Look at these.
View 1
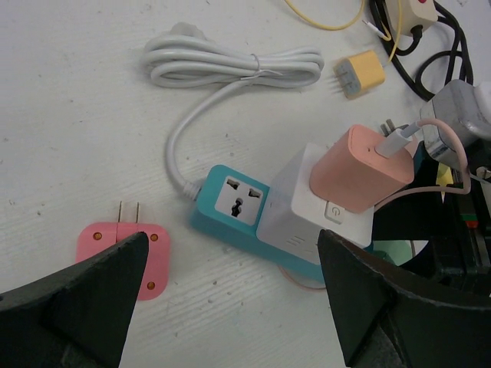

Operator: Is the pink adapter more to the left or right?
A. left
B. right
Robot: B
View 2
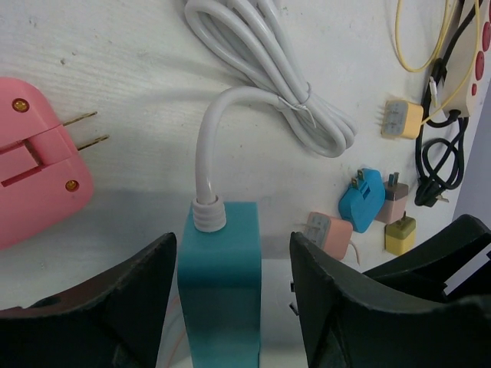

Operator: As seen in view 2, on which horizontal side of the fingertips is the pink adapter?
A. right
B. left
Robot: B
